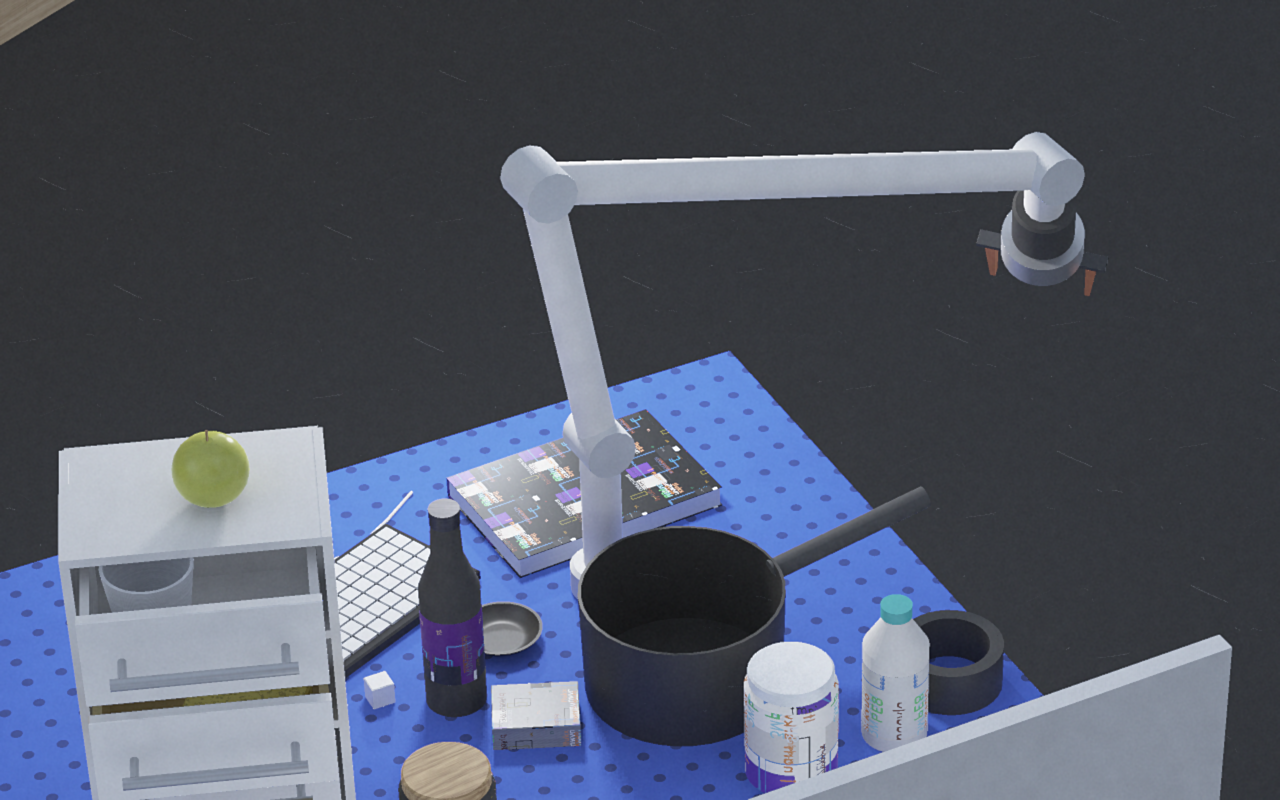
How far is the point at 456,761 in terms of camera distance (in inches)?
135.97

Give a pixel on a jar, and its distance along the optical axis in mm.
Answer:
(790,715), 3550 mm

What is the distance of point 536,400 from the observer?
540.5cm

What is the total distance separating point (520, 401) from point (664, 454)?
4.568 ft

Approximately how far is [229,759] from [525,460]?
31.31 inches

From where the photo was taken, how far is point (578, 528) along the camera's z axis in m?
3.926

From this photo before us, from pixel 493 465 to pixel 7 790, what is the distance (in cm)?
65.0

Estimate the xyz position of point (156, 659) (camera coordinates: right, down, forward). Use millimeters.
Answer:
(-407, 218, 3242)

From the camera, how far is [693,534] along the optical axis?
3.777 metres

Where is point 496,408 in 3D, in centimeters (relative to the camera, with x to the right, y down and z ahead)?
(-20.1, 1.2, 539.1)

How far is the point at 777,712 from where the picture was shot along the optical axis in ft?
11.653

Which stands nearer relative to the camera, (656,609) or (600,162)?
(600,162)

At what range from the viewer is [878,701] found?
3637mm

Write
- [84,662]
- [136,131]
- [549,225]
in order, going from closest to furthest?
[84,662] < [549,225] < [136,131]

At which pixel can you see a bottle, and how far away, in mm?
(451, 619), 3656 mm

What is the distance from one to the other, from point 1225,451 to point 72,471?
2.299 m

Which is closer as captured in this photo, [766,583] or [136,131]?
[766,583]

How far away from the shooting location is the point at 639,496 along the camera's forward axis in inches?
156.21

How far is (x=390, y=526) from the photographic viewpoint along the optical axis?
3.953 meters
